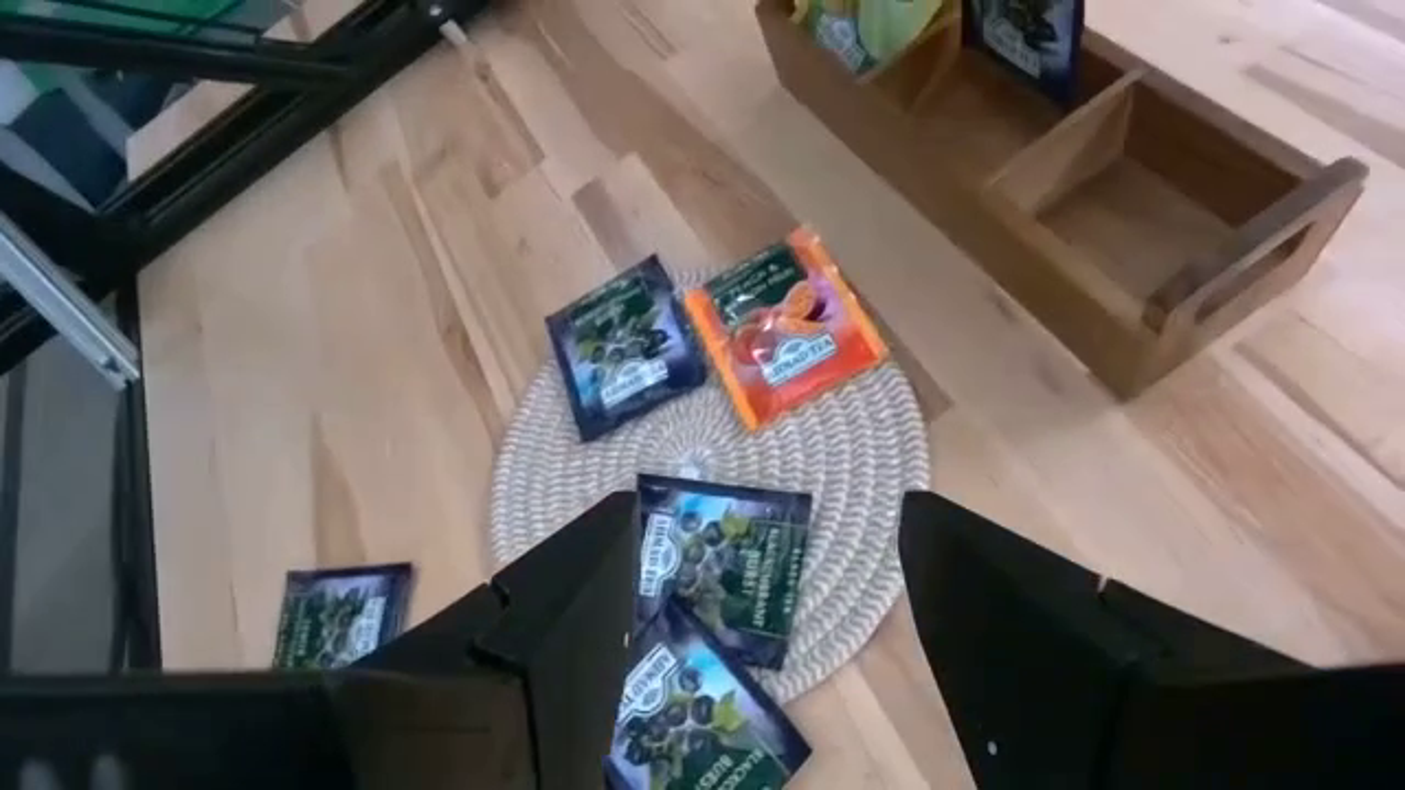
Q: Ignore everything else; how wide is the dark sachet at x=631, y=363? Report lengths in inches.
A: About 2.4in across.
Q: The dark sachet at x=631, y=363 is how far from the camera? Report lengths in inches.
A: Around 12.9in.
